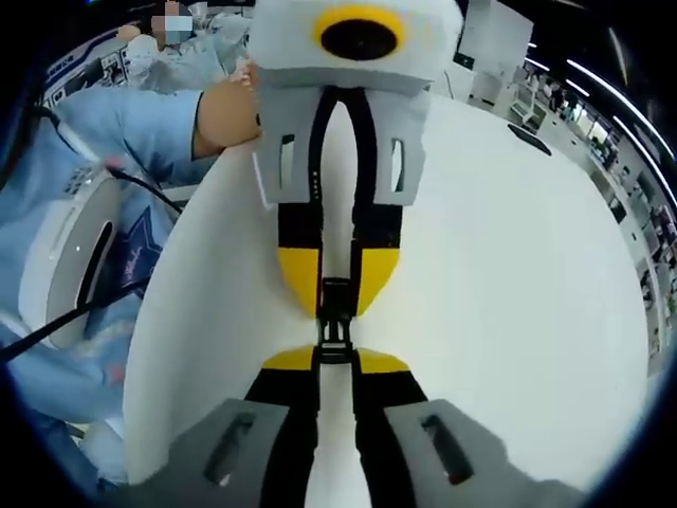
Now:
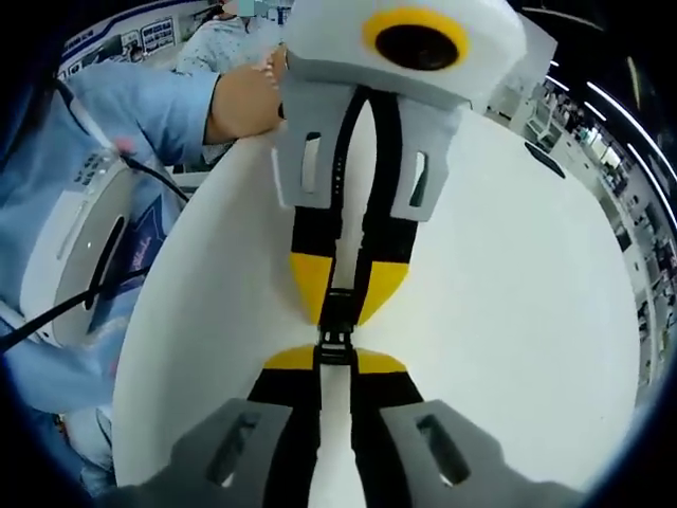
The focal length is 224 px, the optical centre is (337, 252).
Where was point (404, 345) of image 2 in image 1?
[404, 333]
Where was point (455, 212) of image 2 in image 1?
[443, 198]
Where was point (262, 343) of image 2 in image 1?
[262, 343]
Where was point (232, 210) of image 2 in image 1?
[222, 216]
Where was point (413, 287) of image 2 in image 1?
[407, 274]
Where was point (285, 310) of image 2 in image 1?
[281, 309]
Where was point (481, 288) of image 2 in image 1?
[477, 270]
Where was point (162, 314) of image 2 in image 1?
[161, 325]
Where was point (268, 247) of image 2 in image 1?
[260, 248]
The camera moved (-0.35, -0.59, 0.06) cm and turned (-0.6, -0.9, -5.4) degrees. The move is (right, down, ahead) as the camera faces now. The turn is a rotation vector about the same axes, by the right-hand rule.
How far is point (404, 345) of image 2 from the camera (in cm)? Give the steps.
Match in image 1: (404, 333)
Lens distortion: too large to triangulate
Estimated depth: about 13.3 cm
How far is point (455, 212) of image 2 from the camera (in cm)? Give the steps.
Match in image 1: (443, 198)
Lens distortion: too large to triangulate
Estimated depth: about 20.0 cm
